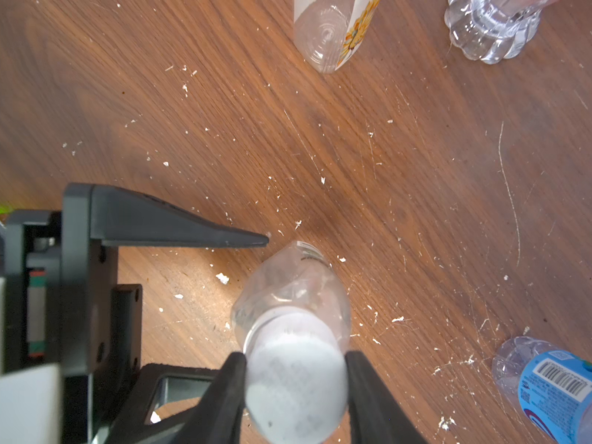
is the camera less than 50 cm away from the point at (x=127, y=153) Yes
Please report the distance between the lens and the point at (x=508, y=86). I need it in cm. 28.4 cm
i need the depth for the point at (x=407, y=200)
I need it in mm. 274 mm
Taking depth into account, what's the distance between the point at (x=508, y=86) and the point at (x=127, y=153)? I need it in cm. 41.4 cm
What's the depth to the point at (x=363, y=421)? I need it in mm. 72 mm
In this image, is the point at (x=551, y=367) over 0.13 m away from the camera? Yes
